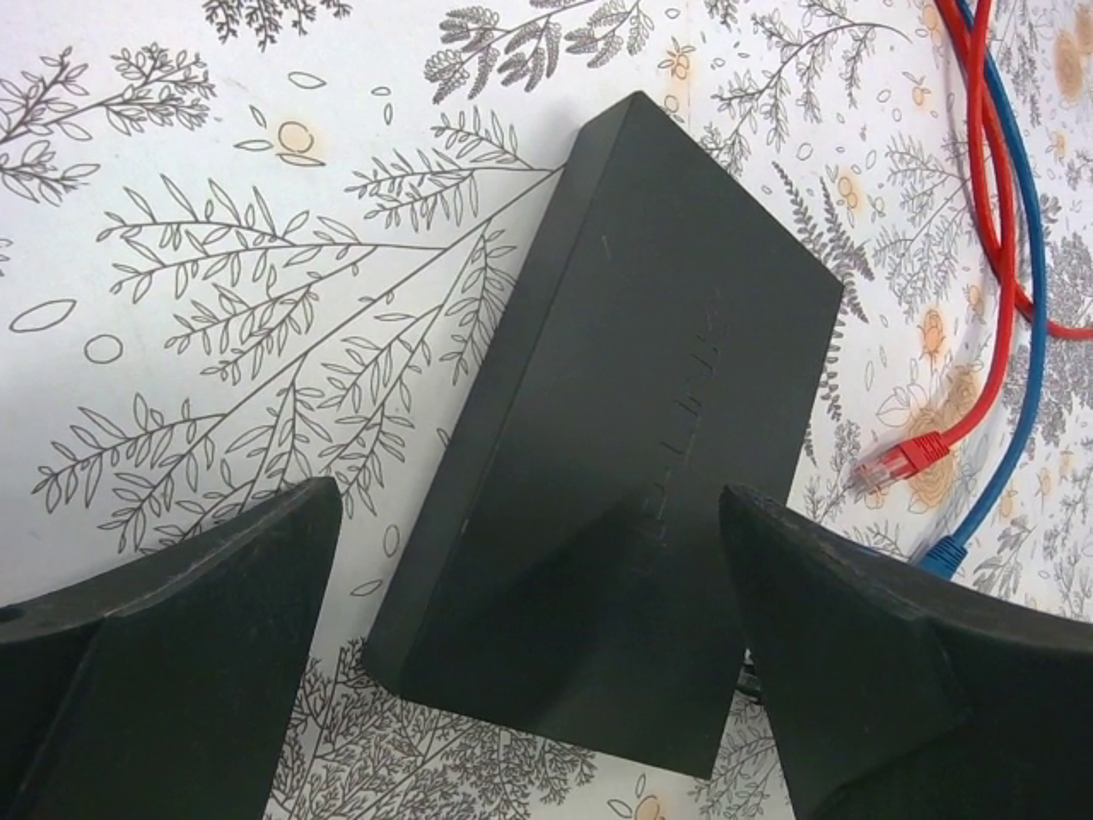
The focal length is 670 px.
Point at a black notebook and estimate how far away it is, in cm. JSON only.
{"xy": [559, 607], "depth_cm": 15.3}
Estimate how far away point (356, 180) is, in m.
0.16
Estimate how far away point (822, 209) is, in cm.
25.7
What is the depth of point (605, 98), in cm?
20.1
